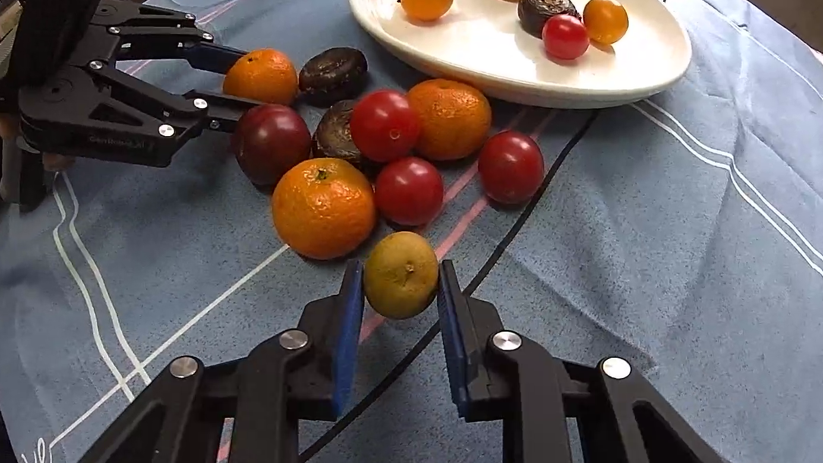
What does the tomato at (384, 126) measure across? Reply in plain English.
Answer:
Close to 2.8 cm.
Can you measure the tomato at (384, 126) to the white plate at (479, 43)? Reply in plain English.
Answer:
Somewhere around 12.6 cm.
Out of the tomato at (384, 126) and the white plate at (479, 43), which one is the farther away? Reply in plain English.
Answer:
The white plate is the farther one.
